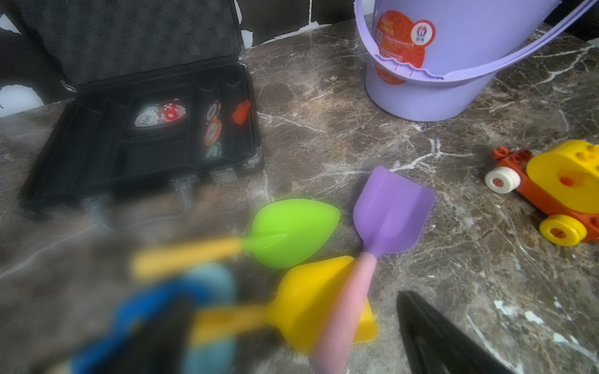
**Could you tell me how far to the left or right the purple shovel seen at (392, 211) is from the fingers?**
For the purple shovel seen at (392, 211): 11.3 cm right.

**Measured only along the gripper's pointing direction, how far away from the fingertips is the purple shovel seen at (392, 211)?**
Still 13.8 cm.

